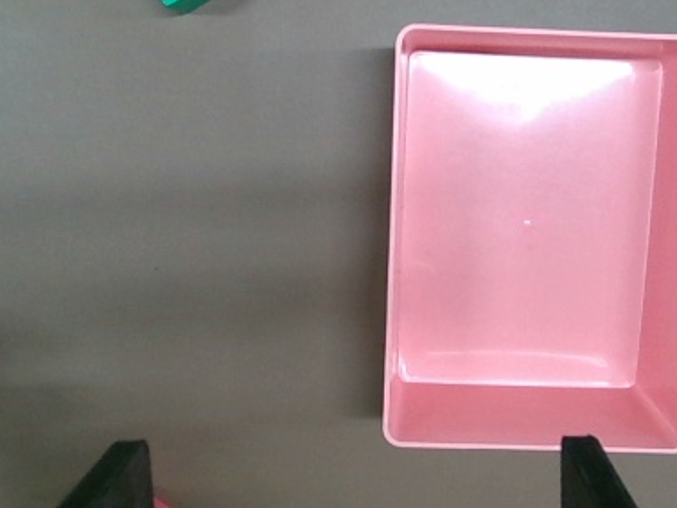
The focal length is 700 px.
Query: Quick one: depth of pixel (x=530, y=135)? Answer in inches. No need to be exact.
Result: That's 23 in.
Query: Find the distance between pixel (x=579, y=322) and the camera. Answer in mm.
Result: 619 mm from the camera.
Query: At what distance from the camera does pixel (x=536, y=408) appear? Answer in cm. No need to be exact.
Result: 60 cm, roughly.
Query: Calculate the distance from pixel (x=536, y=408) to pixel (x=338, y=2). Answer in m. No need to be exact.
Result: My estimate is 0.39 m.
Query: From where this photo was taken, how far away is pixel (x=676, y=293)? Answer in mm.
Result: Maybe 546 mm.
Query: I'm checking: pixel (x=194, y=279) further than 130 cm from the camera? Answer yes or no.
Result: No.
